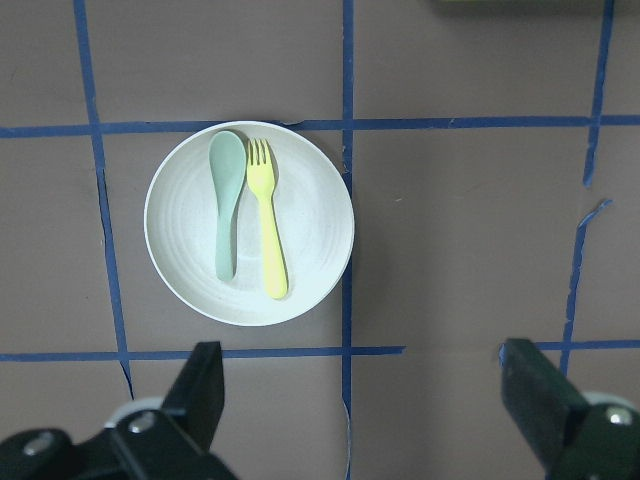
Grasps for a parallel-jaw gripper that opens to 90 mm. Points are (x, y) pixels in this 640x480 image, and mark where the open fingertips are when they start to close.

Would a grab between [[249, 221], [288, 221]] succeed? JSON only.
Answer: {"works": true}

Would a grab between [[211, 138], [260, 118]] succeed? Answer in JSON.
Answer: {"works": false, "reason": "too_narrow"}

